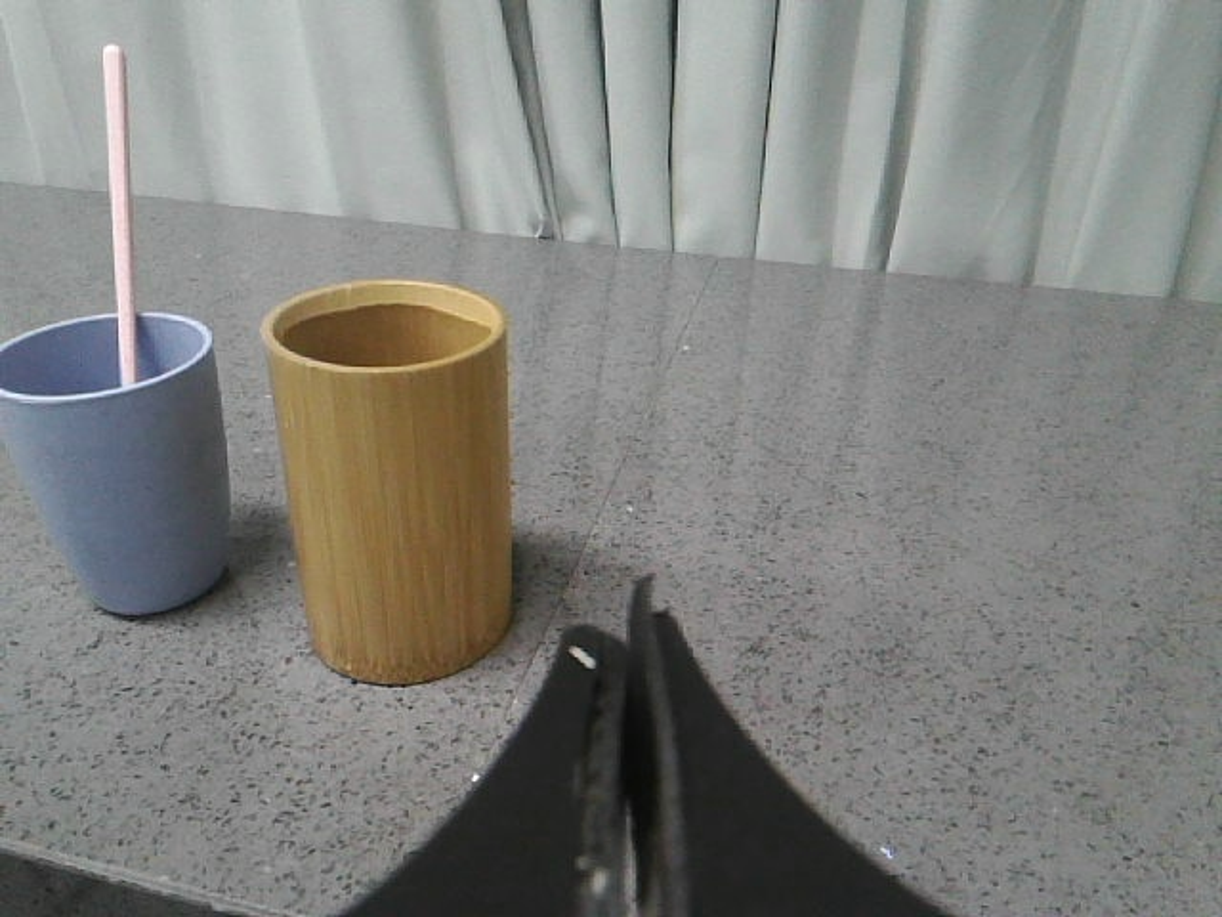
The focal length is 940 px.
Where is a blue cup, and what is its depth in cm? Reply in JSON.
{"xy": [121, 467], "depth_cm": 34.0}
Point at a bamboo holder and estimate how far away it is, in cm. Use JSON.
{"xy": [358, 430], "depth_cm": 29.8}
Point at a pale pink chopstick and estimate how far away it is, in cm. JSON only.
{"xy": [111, 56], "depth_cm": 36.8}
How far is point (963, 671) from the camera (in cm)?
36.7
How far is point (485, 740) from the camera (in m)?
0.331
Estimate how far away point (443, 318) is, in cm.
35.5
